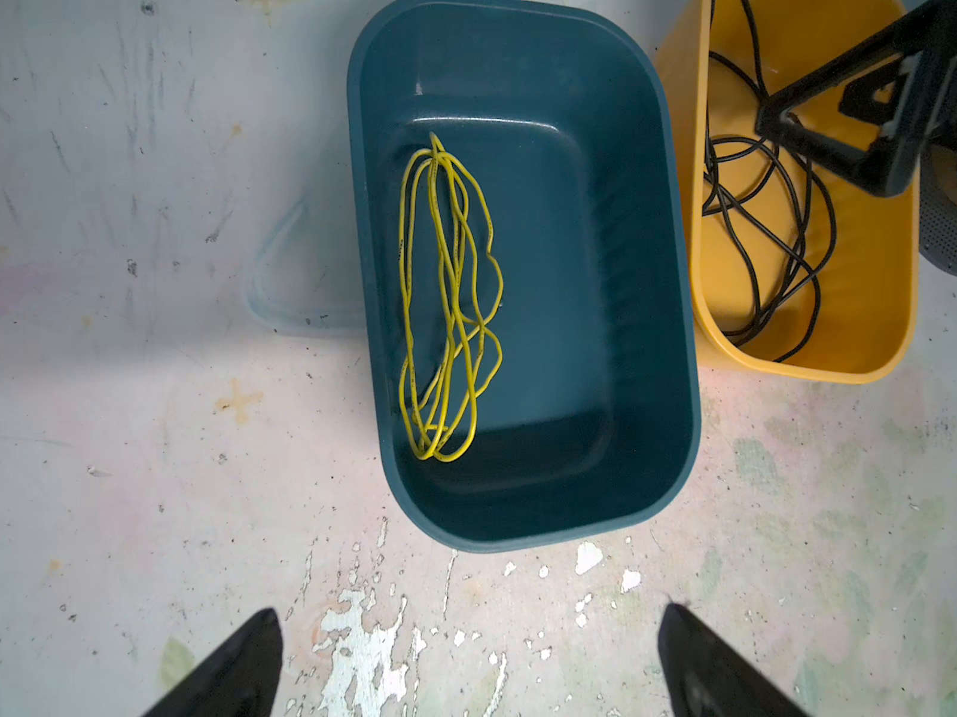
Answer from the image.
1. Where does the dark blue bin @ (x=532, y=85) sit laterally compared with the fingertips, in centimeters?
right by 4.3 centimeters
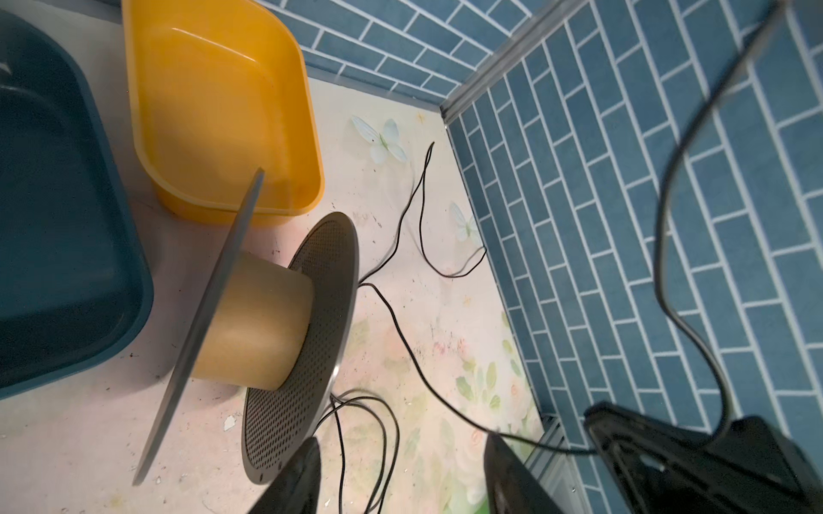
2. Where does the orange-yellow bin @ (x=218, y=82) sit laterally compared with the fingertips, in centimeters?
left by 21.5 centimeters
